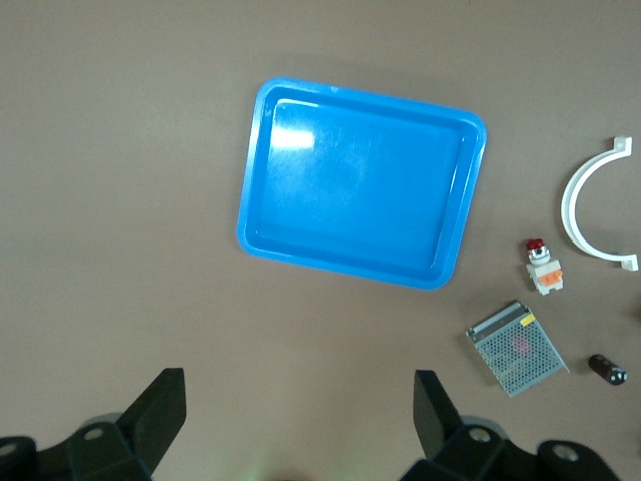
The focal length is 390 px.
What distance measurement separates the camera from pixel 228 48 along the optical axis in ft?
1.874

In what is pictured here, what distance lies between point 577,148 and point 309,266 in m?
0.436

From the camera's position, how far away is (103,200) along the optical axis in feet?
2.050

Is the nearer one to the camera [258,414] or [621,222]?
[621,222]

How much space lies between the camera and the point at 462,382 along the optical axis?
65.2 centimetres

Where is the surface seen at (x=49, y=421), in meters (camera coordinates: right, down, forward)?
(-0.506, 0.326, 0.710)

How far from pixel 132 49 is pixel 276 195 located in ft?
1.004

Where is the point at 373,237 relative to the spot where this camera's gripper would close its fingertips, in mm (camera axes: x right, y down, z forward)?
(88, -73, 448)

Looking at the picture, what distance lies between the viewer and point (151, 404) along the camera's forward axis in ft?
0.399

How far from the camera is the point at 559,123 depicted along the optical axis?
56.7 cm

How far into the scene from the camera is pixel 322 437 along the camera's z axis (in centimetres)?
68.7

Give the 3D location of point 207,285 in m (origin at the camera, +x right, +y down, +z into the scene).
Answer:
(-0.192, 0.067, 0.643)

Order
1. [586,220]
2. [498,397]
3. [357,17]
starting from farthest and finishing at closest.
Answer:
[498,397] > [586,220] > [357,17]

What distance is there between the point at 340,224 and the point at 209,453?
19.06 inches

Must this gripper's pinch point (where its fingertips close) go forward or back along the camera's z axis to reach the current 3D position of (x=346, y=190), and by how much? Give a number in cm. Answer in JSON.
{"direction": "forward", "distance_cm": 43.7}

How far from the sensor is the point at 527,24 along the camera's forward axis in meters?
0.545

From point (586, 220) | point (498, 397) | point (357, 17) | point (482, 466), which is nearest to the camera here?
point (482, 466)

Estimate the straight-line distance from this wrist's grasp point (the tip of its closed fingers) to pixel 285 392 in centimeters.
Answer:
54.8

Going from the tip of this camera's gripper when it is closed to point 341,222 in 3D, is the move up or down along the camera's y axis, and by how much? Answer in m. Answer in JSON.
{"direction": "up", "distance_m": 0.097}

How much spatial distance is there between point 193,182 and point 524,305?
1.816 ft

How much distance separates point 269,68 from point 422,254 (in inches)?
14.36

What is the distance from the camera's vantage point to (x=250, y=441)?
0.696 meters

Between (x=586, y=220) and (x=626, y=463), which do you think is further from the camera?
(x=626, y=463)

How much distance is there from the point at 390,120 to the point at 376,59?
0.089 m

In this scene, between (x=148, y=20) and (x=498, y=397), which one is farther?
(x=498, y=397)

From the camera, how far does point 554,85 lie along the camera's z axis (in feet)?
1.828

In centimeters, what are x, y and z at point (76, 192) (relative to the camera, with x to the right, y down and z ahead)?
(-40.1, -8.4, 62.5)
